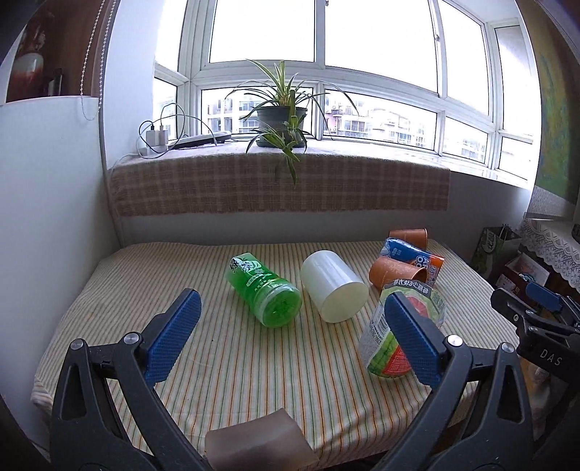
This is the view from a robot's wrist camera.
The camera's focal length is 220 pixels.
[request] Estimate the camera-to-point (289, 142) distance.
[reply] 17.8 inches
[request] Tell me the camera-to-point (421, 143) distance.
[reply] 49.7 inches
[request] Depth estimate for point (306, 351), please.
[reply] 9.9 inches
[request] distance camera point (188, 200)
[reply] 18.8 inches
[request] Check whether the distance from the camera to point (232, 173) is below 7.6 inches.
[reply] no
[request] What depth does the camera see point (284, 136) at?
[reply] 17.4 inches
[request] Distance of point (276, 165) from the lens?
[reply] 18.4 inches
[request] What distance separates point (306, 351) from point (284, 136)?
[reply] 15.8 inches
